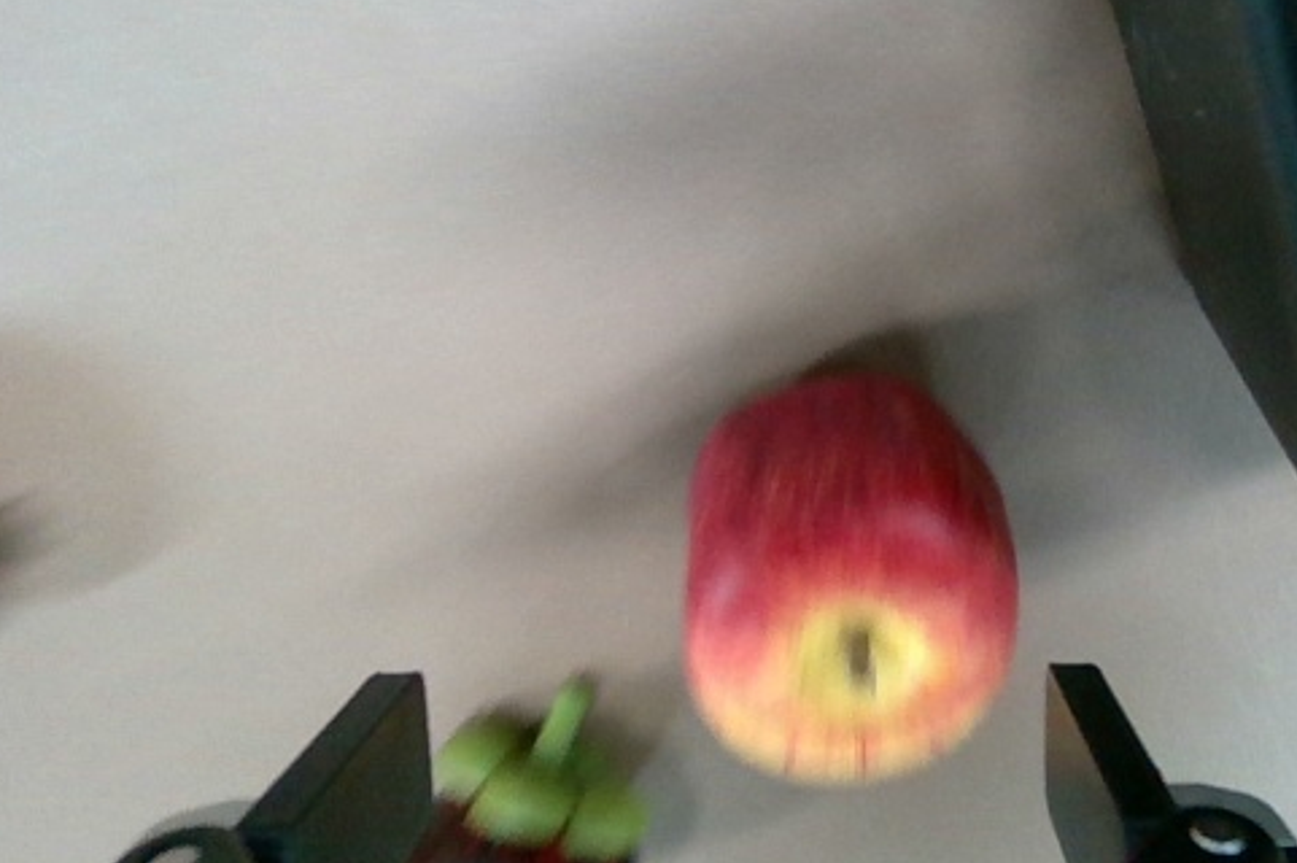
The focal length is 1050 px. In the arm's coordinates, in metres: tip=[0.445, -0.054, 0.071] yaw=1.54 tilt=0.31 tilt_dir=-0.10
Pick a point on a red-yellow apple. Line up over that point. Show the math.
Red-yellow apple: pixel (850, 578)
Where the gripper would land: (751, 615)
Offset right in the picture ≈ 0.018 m
Offset up in the picture ≈ 0.007 m
Picture right, in the arm's axes = (cos(yaw), sin(yaw)) = (cos(1.54), sin(1.54)) = (0.031, 1.000)
Picture up, in the arm's axes = (-sin(yaw), cos(yaw)) = (-1.000, 0.031)
Move = offset right × picture right + offset up × picture up = 0.018 × (0.031, 1.000) + 0.007 × (-1.000, 0.031) = (-0.006, 0.018) m
Target = tip + move = (0.445, -0.054) + (-0.006, 0.018) = (0.439, -0.036) m
Length of the move = √((-0.006)² + 0.018²) = 0.019 m
Lined up already (within 0.02 m)? 0.019 < 0.02, so yes
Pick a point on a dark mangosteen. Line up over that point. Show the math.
Dark mangosteen: pixel (510, 845)
Where the gripper would land: (751, 615)
Offset right in the picture ≈ -0.060 m
Offset up in the picture ≈ -0.086 m
Picture right, in the arm's axes = (cos(yaw), sin(yaw)) = (cos(1.54), sin(1.54)) = (0.031, 1.000)
Picture up, in the arm's axes = (-sin(yaw), cos(yaw)) = (-1.000, 0.031)
Move = offset right × picture right + offset up × picture up = -0.060 × (0.031, 1.000) + (-0.086) × (-1.000, 0.031) = (0.084, -0.063) m
Target = tip + move = (0.445, -0.054) + (0.084, -0.063) = (0.529, -0.117) m
Length of the move = √(0.084² + (-0.063)²) = 0.105 m
Lined up already (within 0.02 m)? 0.105 ≥ 0.02, so no
